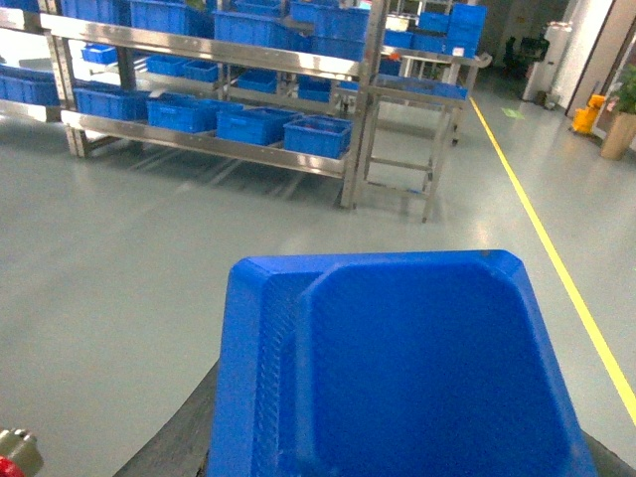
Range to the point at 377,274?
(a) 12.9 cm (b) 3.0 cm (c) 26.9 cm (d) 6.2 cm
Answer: d
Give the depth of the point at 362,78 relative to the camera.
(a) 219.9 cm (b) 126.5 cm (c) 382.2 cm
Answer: a
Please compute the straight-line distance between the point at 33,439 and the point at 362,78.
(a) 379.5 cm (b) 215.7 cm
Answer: b
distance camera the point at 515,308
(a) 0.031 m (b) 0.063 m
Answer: b
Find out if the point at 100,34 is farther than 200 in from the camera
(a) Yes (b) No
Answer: b
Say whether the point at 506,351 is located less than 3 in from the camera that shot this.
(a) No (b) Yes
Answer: b
